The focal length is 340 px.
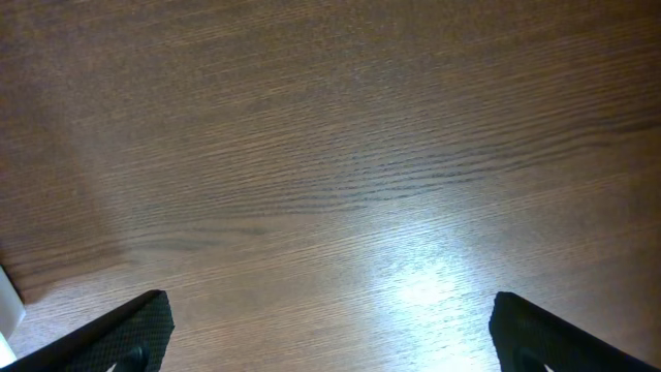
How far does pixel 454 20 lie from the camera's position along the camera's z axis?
0.700 ft

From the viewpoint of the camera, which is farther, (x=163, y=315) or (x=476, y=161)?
(x=476, y=161)

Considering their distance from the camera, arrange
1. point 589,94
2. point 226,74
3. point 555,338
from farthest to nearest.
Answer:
point 589,94, point 226,74, point 555,338

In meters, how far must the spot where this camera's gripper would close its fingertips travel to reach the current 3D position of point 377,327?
0.213

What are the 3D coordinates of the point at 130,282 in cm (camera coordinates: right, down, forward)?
(-14.9, 7.4, 25.1)

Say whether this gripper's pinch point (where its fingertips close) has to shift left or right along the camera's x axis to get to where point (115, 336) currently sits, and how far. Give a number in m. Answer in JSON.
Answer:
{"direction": "left", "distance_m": 0.046}

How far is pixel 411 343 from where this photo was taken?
294 mm

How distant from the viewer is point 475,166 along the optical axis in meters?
0.246

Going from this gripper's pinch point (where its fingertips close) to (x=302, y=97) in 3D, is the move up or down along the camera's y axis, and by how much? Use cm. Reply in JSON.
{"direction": "up", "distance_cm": 9.2}

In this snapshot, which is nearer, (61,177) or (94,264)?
(61,177)

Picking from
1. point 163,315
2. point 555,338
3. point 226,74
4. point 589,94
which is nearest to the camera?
point 555,338

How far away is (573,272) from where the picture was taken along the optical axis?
0.284 metres

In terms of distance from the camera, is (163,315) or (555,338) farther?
(163,315)

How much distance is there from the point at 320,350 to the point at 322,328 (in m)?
0.024

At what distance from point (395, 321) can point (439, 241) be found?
0.266 ft

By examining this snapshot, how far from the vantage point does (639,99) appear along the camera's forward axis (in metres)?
0.241

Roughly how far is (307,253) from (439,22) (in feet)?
0.605

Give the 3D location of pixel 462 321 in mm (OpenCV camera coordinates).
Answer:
(118, 120, 291)

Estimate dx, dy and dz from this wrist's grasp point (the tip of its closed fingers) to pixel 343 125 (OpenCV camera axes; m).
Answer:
(0.011, -0.075, 0.133)

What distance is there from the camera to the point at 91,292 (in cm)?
25.1

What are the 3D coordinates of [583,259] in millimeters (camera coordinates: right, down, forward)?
(217, 64, 281)

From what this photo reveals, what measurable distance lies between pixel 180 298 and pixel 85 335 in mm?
212

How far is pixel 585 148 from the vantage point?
0.249 m

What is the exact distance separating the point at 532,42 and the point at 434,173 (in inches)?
4.21

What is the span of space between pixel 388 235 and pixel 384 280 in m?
0.041

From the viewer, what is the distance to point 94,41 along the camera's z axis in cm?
19.9

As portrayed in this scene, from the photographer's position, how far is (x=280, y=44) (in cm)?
20.9
